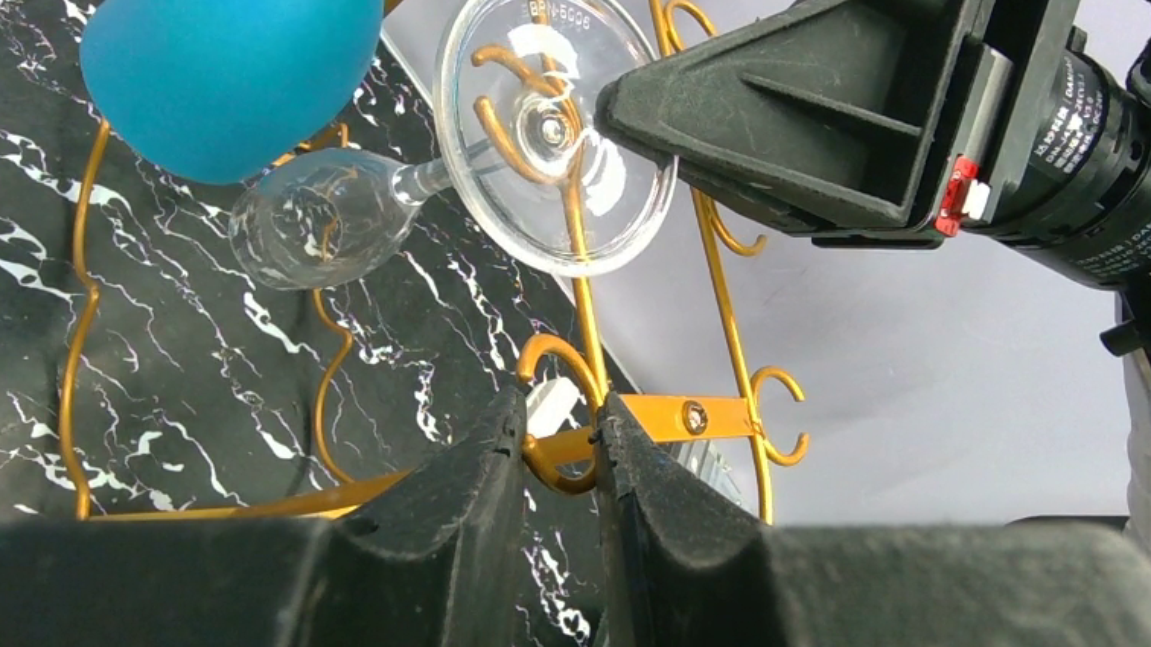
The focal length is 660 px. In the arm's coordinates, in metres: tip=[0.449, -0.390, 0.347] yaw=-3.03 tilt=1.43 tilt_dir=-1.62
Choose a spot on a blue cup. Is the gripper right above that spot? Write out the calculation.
Blue cup: pixel (232, 35)
Spot straight below the gripper: (85, 541)
Gap right in the image ≈ -0.066 m (measured parallel to the ground, though from here the point appears right of the landing spot)
Gap up in the image ≈ 0.127 m
Image right, in the arm's axes = (cos(yaw), sin(yaw)) = (cos(-3.03), sin(-3.03)) = (-0.994, -0.111)
Image up, in the arm's axes = (-sin(yaw), cos(yaw)) = (0.111, -0.994)
Move = gap right · image right + gap up · image up = -0.066 · (-0.994, -0.111) + 0.127 · (0.111, -0.994) = (0.080, -0.119) m
New position = tip + move = (0.449, -0.390) + (0.080, -0.119) = (0.529, -0.509) m
Length of the move = √(0.080² + (-0.119)²) = 0.143 m
Lined up (within 0.02 m)? 0.143 ≥ 0.02, so no
